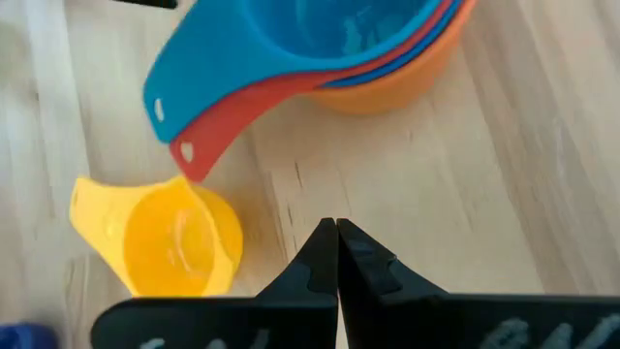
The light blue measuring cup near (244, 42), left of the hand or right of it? Easy: left.
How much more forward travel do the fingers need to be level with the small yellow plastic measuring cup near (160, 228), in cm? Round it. About 6 cm along the axis.
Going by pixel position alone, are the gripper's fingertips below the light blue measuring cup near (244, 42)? Yes.
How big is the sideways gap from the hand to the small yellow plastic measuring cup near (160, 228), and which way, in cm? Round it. 9 cm to the left to line up with the small yellow plastic measuring cup near (160, 228).
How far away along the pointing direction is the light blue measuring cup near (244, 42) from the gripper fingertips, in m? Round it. That'd be 0.02 m.
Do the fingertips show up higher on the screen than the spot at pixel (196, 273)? Yes.
